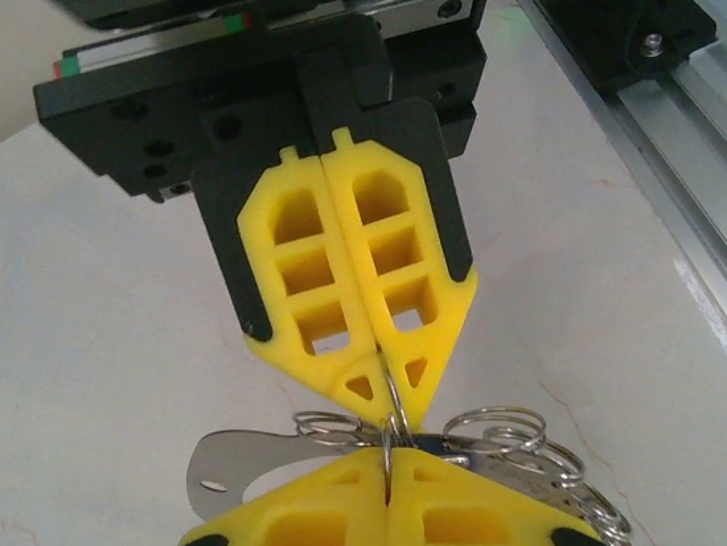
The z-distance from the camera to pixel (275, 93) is 11.1 cm.
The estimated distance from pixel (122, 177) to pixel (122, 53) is 2.9 cm.
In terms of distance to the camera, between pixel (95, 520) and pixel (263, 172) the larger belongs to pixel (95, 520).
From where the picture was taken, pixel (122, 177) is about 12.6 cm away.
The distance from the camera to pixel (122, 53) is 10.9 cm.
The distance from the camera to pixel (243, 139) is 10.7 cm.
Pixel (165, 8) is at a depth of 10.9 cm.
